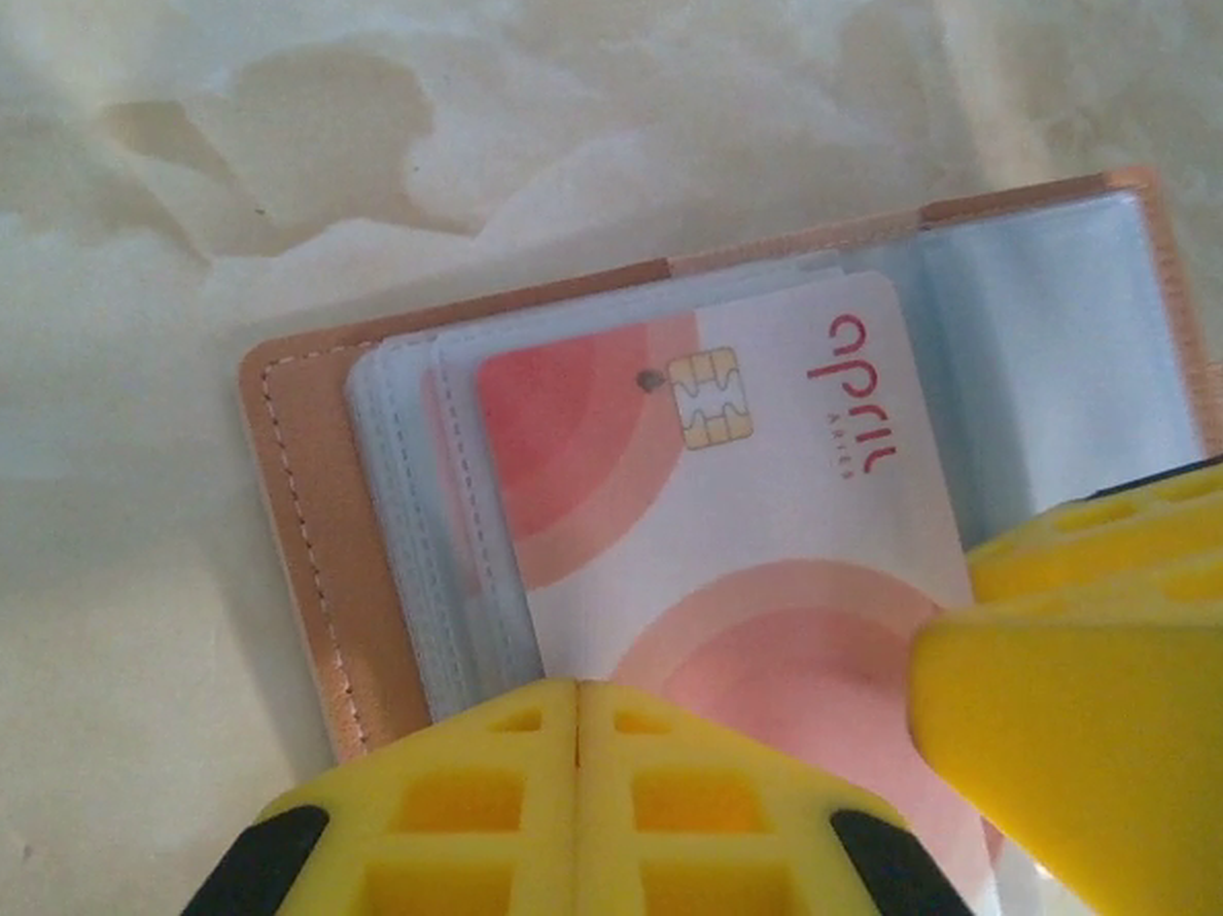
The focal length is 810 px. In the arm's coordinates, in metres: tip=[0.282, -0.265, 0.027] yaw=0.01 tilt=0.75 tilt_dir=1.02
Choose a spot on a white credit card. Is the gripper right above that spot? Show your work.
White credit card: at (750, 484)
Spot straight below the gripper: (529, 704)
Gap right in the image ~ 0.019 m
Gap up in the image ~ 0.029 m
Image right, in the arm's axes = (cos(yaw), sin(yaw)) = (cos(0.01), sin(0.01)) = (1.000, 0.010)
Image up, in the arm's axes = (-sin(yaw), cos(yaw)) = (-0.010, 1.000)
Move = gap right * image right + gap up * image up = 0.019 * (1.000, 0.010) + 0.029 * (-0.010, 1.000) = (0.019, 0.029) m
Goal = tip + move = (0.282, -0.265) + (0.019, 0.029) = (0.301, -0.236) m
Distance to move = sqrt(0.019**2 + 0.029**2) = 0.035 m
Lined up (within 0.02 m)? 0.035 >= 0.02, so no
